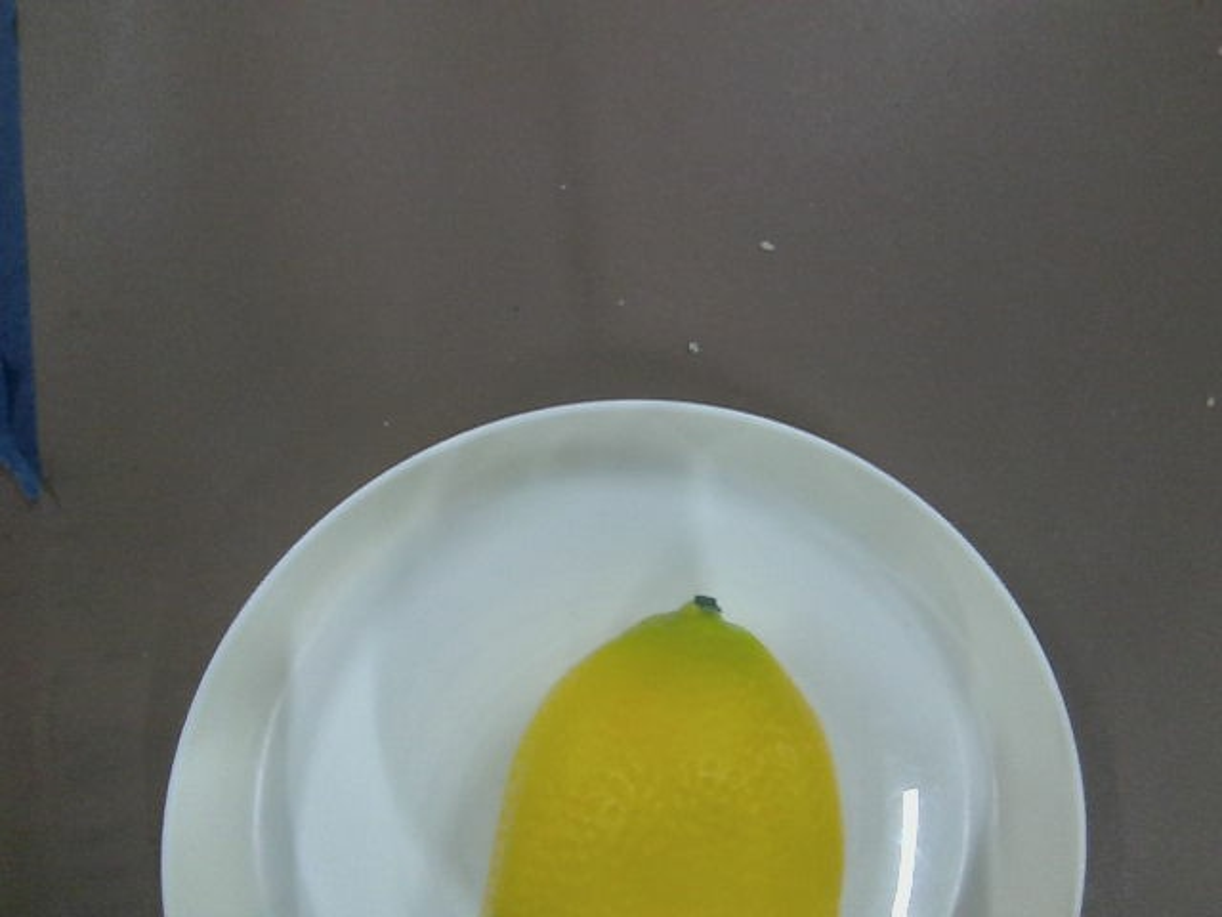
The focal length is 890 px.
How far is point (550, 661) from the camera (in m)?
0.188
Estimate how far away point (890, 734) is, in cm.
18.9
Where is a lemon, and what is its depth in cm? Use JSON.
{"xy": [673, 784], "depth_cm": 14.5}
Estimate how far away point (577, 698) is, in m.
0.159
